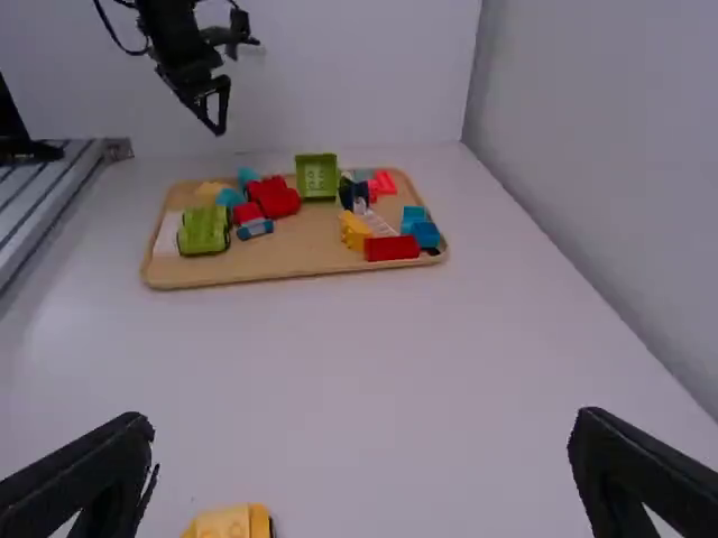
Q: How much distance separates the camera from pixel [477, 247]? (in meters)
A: 0.587 m
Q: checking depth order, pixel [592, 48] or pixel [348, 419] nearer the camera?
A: Pixel [348, 419]
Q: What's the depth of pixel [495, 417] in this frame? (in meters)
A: 0.380 m
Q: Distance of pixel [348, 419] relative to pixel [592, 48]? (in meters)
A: 0.517 m
